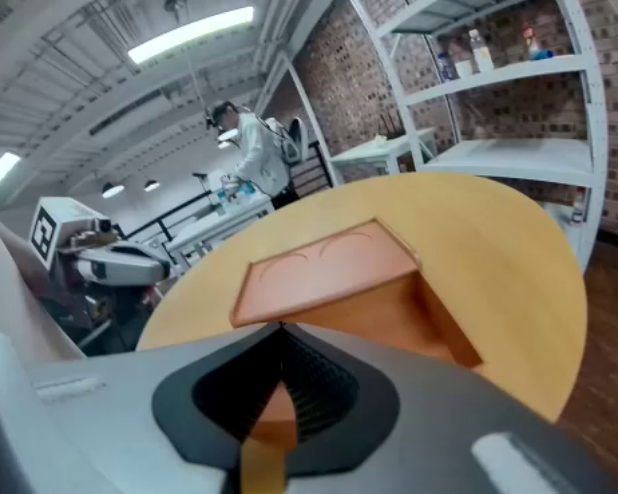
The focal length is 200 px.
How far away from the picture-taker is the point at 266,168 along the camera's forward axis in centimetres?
135.5

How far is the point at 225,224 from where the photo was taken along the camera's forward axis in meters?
1.38

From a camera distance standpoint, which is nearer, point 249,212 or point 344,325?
point 344,325

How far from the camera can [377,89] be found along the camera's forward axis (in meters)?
1.79

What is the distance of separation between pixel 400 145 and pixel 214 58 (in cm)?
307.6

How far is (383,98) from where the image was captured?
1.82 meters

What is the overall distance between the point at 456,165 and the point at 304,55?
118.09 inches

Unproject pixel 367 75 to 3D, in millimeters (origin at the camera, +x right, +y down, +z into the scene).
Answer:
(704, -1885, 1782)

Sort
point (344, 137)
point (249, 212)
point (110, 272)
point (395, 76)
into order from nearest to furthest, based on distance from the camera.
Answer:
point (110, 272) < point (395, 76) < point (249, 212) < point (344, 137)

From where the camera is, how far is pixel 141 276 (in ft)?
0.62

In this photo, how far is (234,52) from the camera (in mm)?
2184

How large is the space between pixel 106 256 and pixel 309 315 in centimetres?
26.1

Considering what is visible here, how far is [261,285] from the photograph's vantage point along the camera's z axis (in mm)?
313

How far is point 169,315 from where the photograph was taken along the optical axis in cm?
47.4

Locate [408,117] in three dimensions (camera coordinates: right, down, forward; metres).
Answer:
(0.619, -0.760, 1.021)

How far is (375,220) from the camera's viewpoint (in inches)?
13.73

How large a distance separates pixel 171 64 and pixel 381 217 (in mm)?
3486

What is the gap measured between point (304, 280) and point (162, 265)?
187mm

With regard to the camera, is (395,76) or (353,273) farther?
(395,76)

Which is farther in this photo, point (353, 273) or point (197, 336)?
point (197, 336)

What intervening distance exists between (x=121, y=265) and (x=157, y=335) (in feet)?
1.14

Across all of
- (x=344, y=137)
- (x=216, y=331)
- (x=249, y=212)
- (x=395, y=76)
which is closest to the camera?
(x=216, y=331)

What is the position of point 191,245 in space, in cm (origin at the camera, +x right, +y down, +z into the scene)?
(-85.7, 0.3, 134.0)
